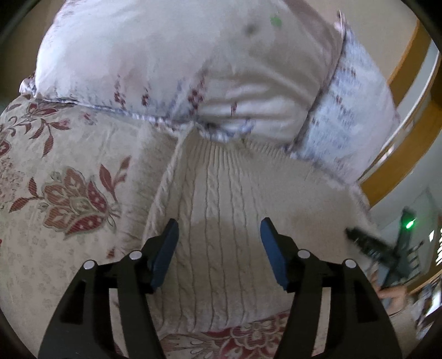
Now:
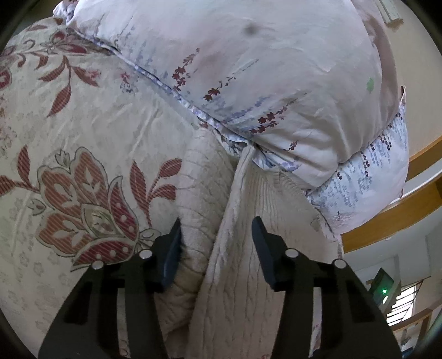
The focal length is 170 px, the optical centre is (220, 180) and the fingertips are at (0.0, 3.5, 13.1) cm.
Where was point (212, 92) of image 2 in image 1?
[144, 98]
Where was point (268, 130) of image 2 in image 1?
[201, 104]
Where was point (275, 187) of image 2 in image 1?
[241, 152]
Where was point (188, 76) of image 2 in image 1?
[124, 96]
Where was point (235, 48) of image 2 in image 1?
[141, 59]
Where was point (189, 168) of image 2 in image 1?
[135, 154]
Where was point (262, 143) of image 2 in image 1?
[209, 119]
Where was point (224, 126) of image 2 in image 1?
[172, 119]
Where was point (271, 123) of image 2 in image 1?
[198, 97]
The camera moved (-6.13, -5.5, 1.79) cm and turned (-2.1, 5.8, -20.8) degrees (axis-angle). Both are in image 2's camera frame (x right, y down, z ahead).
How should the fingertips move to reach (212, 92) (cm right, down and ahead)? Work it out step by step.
Match in image 1: (144, 98)
Lens distortion: too large to triangulate
Depth ≈ 15.3 cm
Right of the camera ≈ -0.8 cm
Down from the camera ≈ -8.7 cm
From the fingertips = (right, down, depth) - fingertips = (-0.8, -8.7, 15.3) - (0.0, 3.5, 13.1) = (-0.8, -12.2, 2.2) cm
Would the fingertips close on that exact spot? no
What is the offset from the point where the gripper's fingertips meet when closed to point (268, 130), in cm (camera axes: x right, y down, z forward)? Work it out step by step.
Match in image 1: (201, 104)
Lens distortion: small
Without the rotation = (201, 104) rotated by (2.1, -5.8, 20.8) degrees = (214, 91)
Shift in x = 214 - 268 = -54 px
Pixels from centre = 214 - 220 = -6 px
Depth = (focal length × move right - pixels from centre × move ahead) / shift = (170 × (-6.13) - (-6) × 1.79) / (-54) = (-1042.1 - (-10.74)) / (-54) = -1031.36 / (-54) = 19.1 cm
Right of the camera ≈ 5.7 cm
Down from the camera ≈ -6.0 cm
From the fingertips = (right, down, depth) - fingertips = (5.7, -6.0, 19.1) - (0.0, 3.5, 13.1) = (5.7, -9.5, 6.0) cm
Would the fingertips close on that exact spot? no
